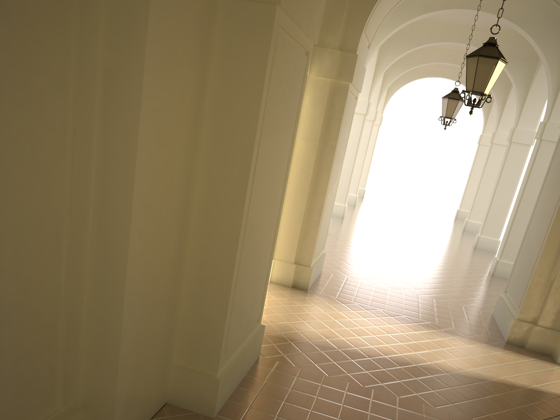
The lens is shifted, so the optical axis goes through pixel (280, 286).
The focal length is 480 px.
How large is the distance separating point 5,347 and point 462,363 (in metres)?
5.98

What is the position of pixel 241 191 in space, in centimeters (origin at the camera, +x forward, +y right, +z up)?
(398, -32, 79)

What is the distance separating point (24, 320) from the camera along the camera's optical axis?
2.95 m

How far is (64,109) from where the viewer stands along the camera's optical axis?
282 centimetres

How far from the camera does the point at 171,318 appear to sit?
4289 mm

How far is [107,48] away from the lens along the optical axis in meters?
2.93

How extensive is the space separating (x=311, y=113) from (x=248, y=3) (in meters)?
4.44

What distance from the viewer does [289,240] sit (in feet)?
28.1

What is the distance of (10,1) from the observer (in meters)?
2.29

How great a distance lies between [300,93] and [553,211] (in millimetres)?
5060

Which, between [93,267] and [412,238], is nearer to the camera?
[93,267]

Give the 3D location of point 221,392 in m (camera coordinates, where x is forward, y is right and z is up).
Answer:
(4.65, -0.57, -1.03)

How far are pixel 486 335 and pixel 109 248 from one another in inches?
274

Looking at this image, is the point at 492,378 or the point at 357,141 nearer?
the point at 492,378

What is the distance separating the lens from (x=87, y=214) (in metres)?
3.23

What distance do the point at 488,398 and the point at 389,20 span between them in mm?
9986

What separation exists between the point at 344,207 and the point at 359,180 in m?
3.93

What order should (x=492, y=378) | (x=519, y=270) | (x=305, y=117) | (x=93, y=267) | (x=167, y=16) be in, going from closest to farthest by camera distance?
(x=167, y=16) → (x=93, y=267) → (x=492, y=378) → (x=305, y=117) → (x=519, y=270)

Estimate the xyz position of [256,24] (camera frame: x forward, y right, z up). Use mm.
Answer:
(3608, -175, 1975)

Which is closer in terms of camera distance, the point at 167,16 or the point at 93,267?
the point at 167,16

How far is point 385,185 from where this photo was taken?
3419cm

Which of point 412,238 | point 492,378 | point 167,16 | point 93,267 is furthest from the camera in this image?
point 412,238

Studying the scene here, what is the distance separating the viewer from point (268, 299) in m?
7.94
